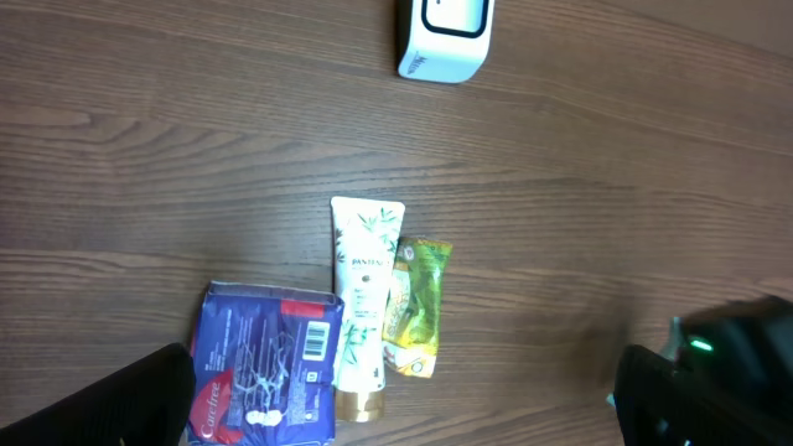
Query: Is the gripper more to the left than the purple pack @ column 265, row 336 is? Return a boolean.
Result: false
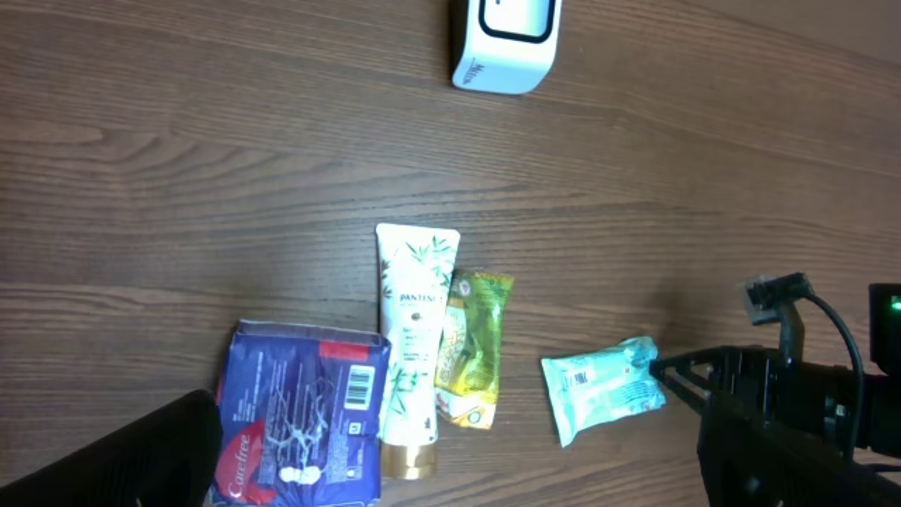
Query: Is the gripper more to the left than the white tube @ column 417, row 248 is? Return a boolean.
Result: false
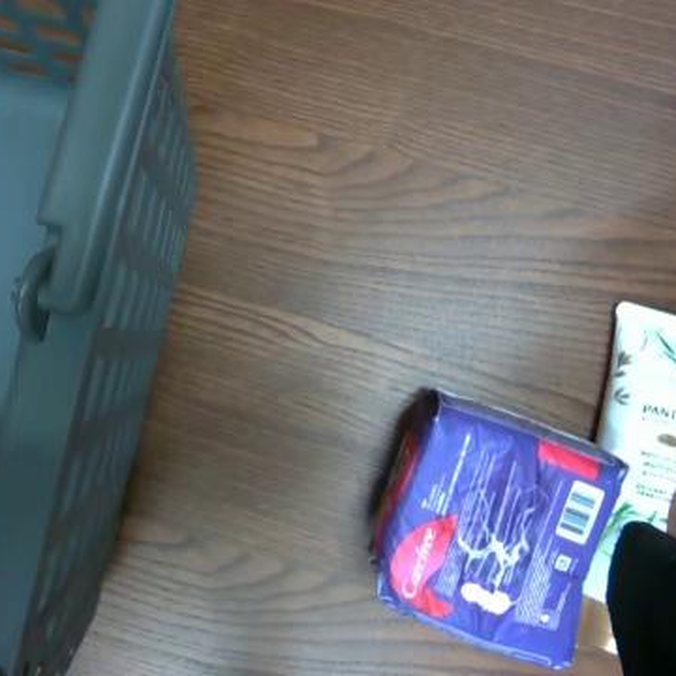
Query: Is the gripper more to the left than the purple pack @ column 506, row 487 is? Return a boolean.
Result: true
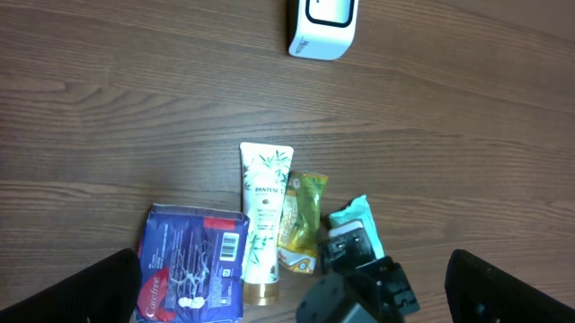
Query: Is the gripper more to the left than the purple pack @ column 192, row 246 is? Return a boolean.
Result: false
